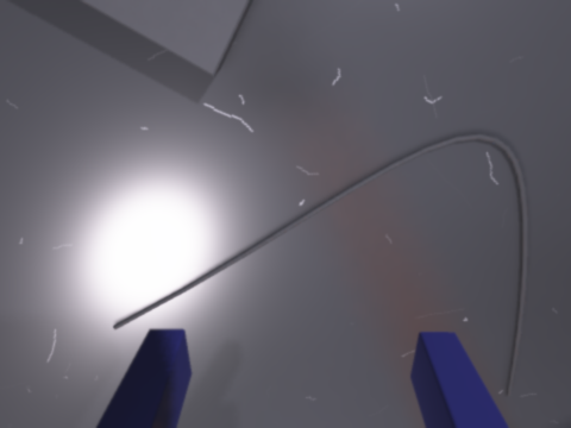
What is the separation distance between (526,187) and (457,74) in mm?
75

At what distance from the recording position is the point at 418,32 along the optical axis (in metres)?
0.179

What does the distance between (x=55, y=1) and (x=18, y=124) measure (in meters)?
0.060

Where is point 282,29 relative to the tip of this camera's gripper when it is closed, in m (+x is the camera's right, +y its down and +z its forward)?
(-0.005, -0.112, 0.089)

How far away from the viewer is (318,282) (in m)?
0.239

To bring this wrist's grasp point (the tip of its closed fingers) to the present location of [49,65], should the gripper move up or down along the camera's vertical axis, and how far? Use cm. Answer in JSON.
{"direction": "up", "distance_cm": 9.7}

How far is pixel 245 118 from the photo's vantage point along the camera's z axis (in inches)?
7.65

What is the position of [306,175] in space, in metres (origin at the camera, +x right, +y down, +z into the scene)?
(0.011, -0.020, 0.208)

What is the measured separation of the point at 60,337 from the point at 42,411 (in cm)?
7.4

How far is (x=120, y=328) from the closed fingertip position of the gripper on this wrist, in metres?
0.198

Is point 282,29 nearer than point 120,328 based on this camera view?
Yes

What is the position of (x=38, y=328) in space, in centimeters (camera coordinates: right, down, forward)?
(-15.2, 7.0, 24.9)

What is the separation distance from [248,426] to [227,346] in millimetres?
79

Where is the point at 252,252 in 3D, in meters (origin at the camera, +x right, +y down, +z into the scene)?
(-0.018, 0.022, 0.228)

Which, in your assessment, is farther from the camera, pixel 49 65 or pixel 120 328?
pixel 120 328

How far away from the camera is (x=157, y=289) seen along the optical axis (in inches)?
9.38

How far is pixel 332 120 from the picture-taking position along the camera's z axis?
196mm

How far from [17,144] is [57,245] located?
0.058 metres

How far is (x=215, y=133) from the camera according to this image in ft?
0.647

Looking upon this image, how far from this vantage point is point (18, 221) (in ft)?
0.710

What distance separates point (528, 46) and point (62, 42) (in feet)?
0.684

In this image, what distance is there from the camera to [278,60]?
0.599 ft

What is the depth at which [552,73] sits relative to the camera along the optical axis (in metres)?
0.188
